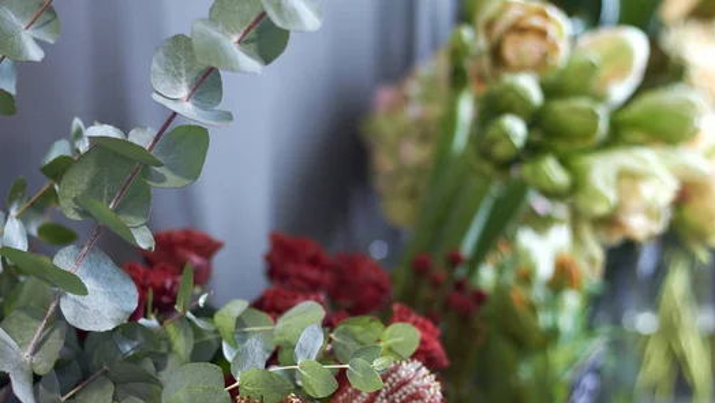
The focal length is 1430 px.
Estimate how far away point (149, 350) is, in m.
0.869
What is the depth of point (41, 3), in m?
0.823
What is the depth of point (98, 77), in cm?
115.8
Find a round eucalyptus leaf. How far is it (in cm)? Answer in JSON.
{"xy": [101, 291], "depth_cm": 80.0}
